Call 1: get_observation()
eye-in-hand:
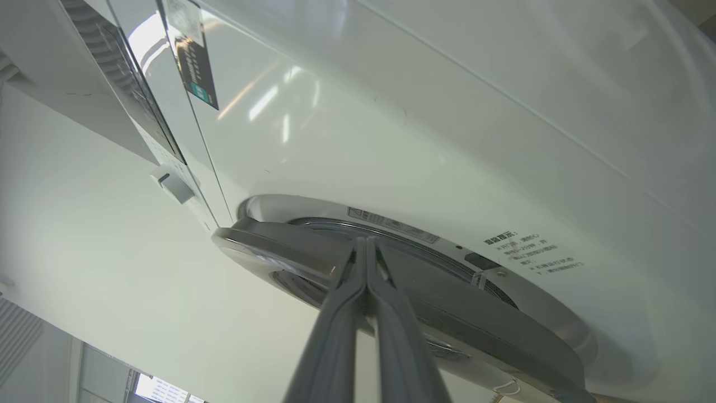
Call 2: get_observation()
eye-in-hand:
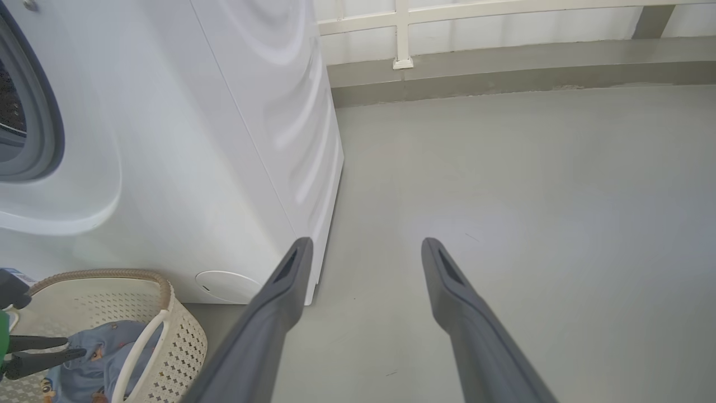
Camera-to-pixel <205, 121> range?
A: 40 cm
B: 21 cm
B
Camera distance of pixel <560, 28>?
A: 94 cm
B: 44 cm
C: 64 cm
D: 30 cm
A
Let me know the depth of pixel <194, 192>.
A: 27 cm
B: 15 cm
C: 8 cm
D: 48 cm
A
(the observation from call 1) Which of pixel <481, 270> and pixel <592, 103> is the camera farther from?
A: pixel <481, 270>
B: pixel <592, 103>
A
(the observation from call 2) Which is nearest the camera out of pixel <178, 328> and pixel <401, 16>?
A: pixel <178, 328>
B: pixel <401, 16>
A
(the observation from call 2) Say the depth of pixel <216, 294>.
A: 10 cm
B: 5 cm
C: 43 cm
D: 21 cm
C
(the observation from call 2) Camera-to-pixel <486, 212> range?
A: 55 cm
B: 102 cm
A
